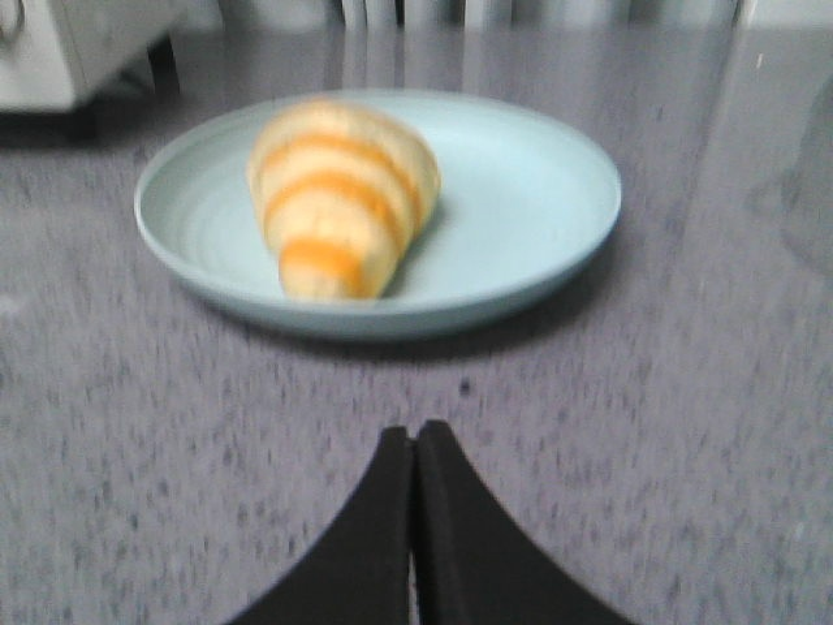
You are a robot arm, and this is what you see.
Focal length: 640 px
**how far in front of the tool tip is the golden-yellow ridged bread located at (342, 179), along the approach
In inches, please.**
Roughly 5.5 in

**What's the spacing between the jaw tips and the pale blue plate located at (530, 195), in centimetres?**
Roughly 21.5 cm

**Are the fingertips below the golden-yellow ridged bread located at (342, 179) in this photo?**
Yes

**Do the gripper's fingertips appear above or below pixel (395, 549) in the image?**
Above

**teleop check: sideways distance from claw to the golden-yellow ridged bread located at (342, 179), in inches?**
1.1 in to the left

